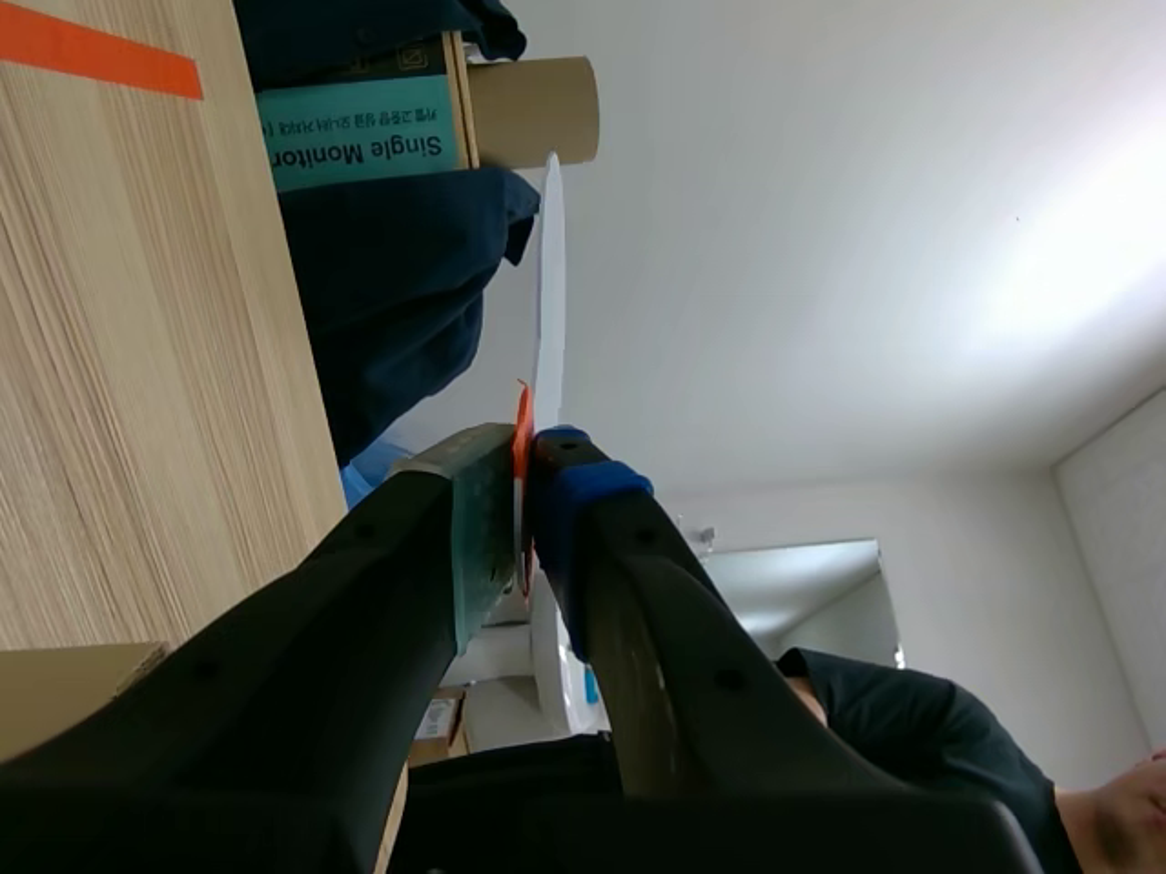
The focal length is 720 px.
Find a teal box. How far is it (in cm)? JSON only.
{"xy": [378, 128], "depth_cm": 49.9}
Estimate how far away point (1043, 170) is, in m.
1.13
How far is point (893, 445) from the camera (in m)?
2.09
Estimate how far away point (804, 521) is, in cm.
238.5
